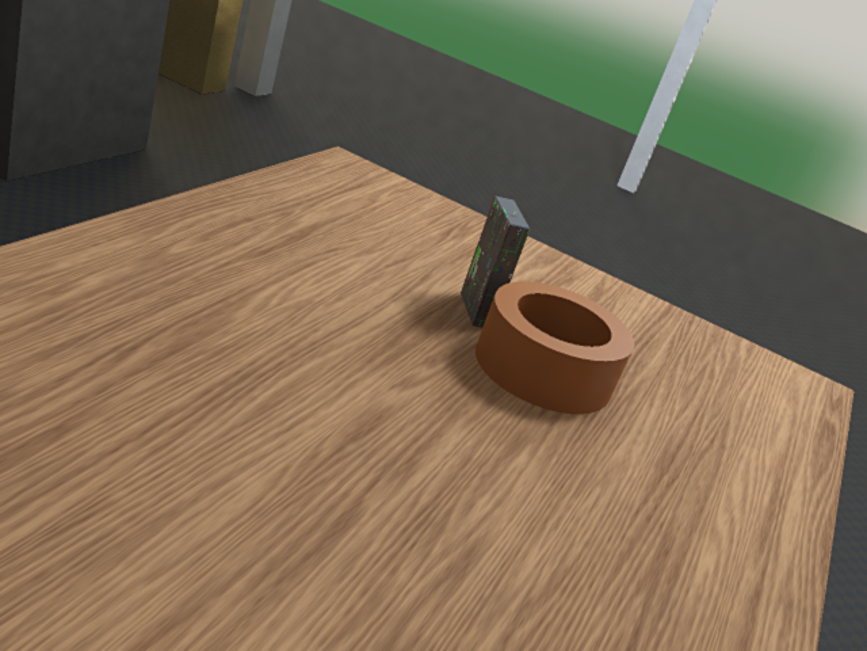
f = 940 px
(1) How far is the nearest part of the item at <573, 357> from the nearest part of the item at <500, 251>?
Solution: 4 millimeters
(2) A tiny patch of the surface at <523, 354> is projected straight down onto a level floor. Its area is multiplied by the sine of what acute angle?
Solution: 0°
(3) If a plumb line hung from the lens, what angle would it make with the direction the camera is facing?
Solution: 63°
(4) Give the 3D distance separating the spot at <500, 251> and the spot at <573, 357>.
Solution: 116 millimeters
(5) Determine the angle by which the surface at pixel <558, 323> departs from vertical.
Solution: 0°
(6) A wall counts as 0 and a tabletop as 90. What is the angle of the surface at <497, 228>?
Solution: 0°
